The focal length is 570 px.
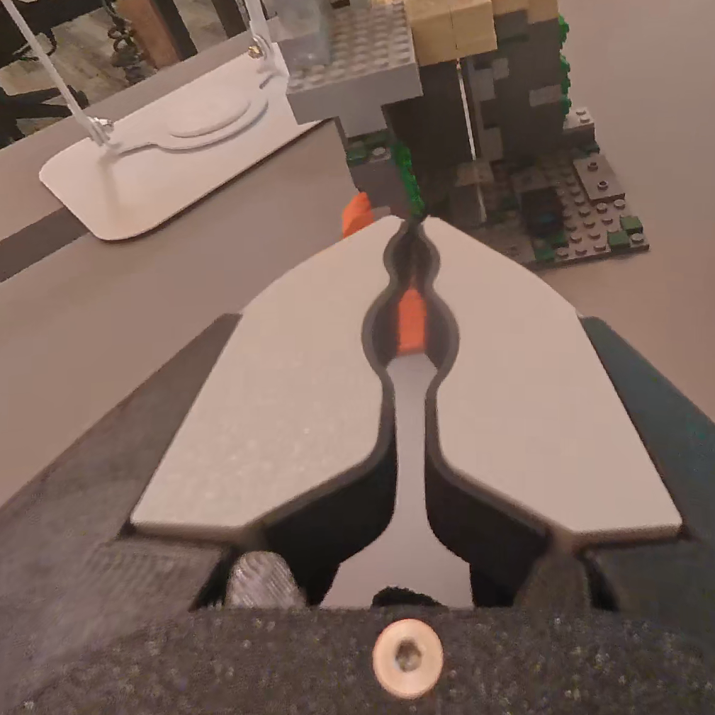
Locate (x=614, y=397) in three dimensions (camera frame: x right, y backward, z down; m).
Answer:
(0.036, -0.079, 0.005)

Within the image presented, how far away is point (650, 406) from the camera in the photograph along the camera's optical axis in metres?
0.077

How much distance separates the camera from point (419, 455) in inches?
8.14

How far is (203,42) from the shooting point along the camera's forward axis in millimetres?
2526

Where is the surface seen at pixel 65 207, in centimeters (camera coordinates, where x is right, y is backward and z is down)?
(-19.1, -38.8, -10.4)

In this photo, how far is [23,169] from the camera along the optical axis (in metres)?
0.445

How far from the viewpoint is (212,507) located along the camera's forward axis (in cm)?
7.1

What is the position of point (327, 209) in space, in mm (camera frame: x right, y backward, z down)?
(-16, -310, -85)

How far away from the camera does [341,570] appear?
19.2 cm

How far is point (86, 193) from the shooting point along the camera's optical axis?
0.385 meters

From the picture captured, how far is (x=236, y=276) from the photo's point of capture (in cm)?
29.6

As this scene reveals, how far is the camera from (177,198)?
351 millimetres

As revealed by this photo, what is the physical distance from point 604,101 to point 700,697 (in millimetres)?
330
